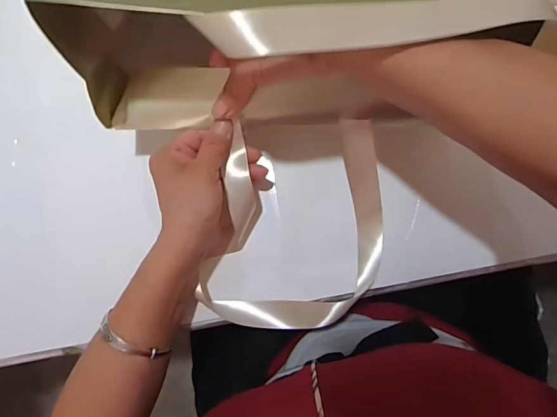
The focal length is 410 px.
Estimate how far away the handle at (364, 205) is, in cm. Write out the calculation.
Endpoints: (288, 128), (288, 329)
Real span ~ 17.9 cm
Span in pixels = 329 - 128 = 201 px
Distance from the camera = focal length * real span / span in pixels = 410 * 17.9 / 201 = 36.5 cm
